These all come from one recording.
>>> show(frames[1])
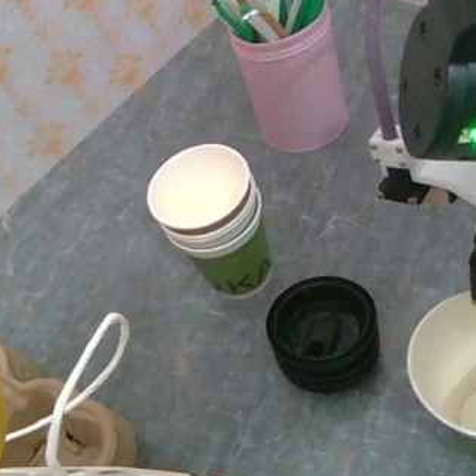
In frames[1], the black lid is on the right.
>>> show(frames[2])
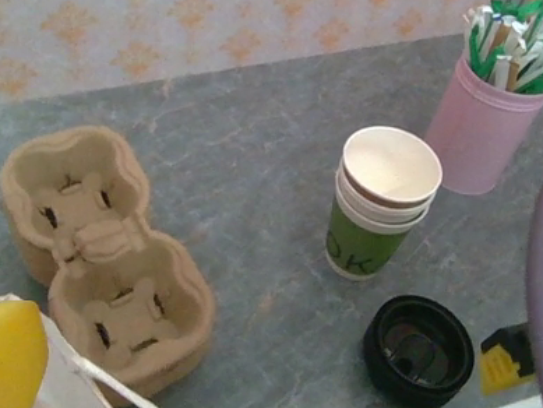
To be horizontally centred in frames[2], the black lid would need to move left.
